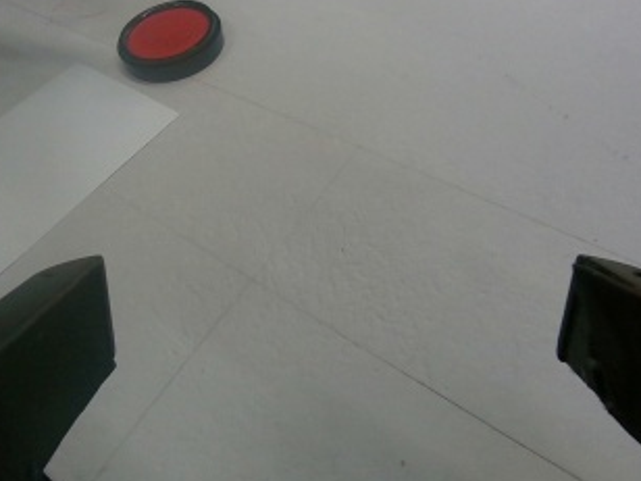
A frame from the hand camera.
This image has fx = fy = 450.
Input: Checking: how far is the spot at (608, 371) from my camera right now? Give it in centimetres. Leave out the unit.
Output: 8.2
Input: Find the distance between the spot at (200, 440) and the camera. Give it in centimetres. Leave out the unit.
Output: 16.8
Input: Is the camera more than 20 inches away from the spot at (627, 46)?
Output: no
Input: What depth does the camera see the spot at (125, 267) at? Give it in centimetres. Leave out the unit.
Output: 21.0
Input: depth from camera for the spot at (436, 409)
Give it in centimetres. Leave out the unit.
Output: 16.9
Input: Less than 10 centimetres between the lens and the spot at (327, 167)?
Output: no
